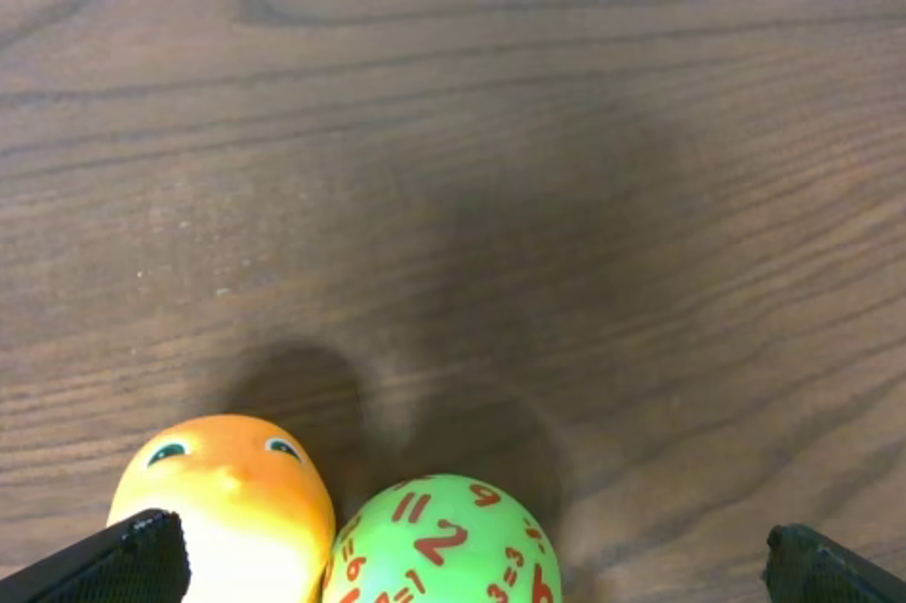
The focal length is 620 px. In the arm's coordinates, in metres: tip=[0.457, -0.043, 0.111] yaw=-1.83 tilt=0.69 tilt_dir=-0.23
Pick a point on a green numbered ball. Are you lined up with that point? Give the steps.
Green numbered ball: at (441, 602)
Where the gripper would land, going straight down: (477, 545)
Offset right in the image: about -0.008 m
Offset up in the image: about -0.012 m
Image right, in the arm's axes = (cos(yaw), sin(yaw)) = (cos(-1.83), sin(-1.83)) = (-0.256, -0.967)
Image up, in the arm's axes = (-sin(yaw), cos(yaw)) = (0.967, -0.256)
Move = offset right * image right + offset up * image up = -0.008 * (-0.256, -0.967) + (-0.012) * (0.967, -0.256) = (-0.010, 0.011) m
New position = tip + move = (0.457, -0.043) + (-0.010, 0.011) = (0.447, -0.032) m
Distance to move = sqrt((-0.010)^2 + 0.011^2) = 0.015 m
Lined up (within 0.02 m)? 0.015 < 0.02, so yes
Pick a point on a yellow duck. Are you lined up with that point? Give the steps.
Yellow duck: at (224, 470)
Where the gripper would land, going straight down: (477, 545)
Offset right in the image: about -0.064 m
Offset up in the image: about 0.018 m
Image right, in the arm's axes = (cos(yaw), sin(yaw)) = (cos(-1.83), sin(-1.83)) = (-0.256, -0.967)
Image up, in the arm's axes = (-sin(yaw), cos(yaw)) = (0.967, -0.256)
Move = offset right * image right + offset up * image up = -0.064 * (-0.256, -0.967) + 0.018 * (0.967, -0.256) = (0.034, 0.057) m
New position = tip + move = (0.457, -0.043) + (0.034, 0.057) = (0.491, 0.014) m
Distance to move = sqrt(0.034^2 + 0.057^2) = 0.066 m
Lined up (within 0.02 m)? 0.066 >= 0.02, so no
